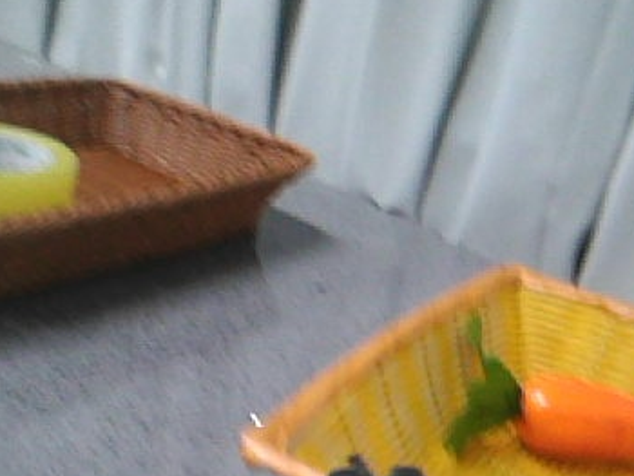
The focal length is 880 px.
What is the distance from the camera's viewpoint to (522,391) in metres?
0.452

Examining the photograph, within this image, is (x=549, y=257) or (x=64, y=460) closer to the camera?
(x=64, y=460)

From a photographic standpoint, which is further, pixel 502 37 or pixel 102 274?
pixel 502 37

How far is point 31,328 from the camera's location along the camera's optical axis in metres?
0.497

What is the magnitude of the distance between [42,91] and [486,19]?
366 mm

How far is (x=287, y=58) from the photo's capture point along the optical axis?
87.0 centimetres

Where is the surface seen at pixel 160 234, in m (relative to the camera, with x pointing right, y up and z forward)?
(-0.100, 0.002, 0.577)

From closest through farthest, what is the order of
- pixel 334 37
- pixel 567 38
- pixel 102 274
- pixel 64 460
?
pixel 64 460, pixel 102 274, pixel 567 38, pixel 334 37

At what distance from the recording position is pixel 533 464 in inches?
17.59

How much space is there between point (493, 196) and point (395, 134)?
117 millimetres

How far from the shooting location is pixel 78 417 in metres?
0.428

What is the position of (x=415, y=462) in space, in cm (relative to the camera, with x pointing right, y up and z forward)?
(4.8, -10.8, 42.0)

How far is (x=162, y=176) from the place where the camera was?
739 mm

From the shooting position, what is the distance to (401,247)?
725 millimetres

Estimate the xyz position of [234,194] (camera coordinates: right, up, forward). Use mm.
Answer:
(-55, 29, 606)

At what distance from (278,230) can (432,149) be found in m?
0.169

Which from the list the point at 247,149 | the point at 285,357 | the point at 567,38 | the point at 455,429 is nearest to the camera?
the point at 455,429

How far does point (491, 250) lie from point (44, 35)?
64.2 centimetres

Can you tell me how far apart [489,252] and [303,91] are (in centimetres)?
24.1

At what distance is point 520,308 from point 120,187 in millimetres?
328

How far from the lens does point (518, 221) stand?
2.344 feet

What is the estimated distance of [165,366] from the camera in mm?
484

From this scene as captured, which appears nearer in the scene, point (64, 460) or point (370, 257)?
point (64, 460)
